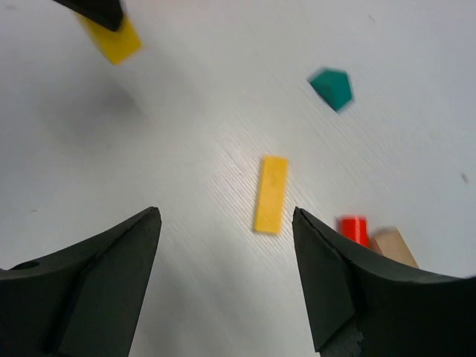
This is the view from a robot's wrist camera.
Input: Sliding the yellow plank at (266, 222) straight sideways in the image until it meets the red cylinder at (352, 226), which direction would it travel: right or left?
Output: Right.
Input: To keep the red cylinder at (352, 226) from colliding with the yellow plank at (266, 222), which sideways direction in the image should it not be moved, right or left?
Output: Left.
